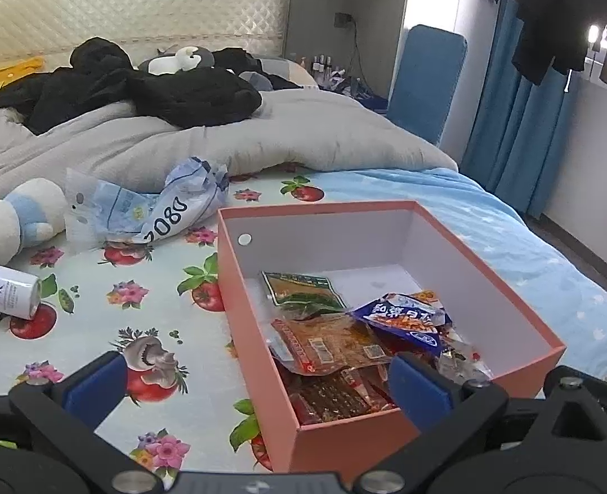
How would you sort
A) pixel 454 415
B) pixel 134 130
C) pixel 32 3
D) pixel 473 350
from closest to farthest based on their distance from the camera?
pixel 454 415
pixel 473 350
pixel 134 130
pixel 32 3

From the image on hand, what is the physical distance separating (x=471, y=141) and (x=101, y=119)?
224.3cm

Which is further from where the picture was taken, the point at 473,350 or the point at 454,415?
the point at 473,350

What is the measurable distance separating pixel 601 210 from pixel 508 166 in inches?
24.35

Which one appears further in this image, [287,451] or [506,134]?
[506,134]

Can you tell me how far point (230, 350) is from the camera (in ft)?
1.607

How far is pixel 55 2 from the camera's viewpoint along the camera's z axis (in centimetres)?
141.0

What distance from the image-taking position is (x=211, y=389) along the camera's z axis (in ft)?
1.426

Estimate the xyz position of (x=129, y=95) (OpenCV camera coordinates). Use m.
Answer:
(-0.414, -0.373, 0.920)

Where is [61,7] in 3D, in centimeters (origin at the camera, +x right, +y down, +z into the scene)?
(-104.3, -109.2, 143.3)

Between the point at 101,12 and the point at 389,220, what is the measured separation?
5.604 feet

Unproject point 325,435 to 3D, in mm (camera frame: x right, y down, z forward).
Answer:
(18, 135, 284)

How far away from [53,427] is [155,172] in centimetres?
74.5

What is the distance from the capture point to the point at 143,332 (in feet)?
1.604

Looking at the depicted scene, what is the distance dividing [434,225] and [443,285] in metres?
0.086

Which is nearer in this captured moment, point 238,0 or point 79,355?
point 79,355

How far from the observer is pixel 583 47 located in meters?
1.151

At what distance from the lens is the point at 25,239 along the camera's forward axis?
53.4cm

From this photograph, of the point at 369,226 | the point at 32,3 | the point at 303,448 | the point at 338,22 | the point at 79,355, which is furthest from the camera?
the point at 338,22

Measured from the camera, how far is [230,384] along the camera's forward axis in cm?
44.4

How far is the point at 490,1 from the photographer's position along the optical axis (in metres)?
1.929

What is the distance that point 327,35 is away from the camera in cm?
211.0

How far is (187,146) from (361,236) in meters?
0.406
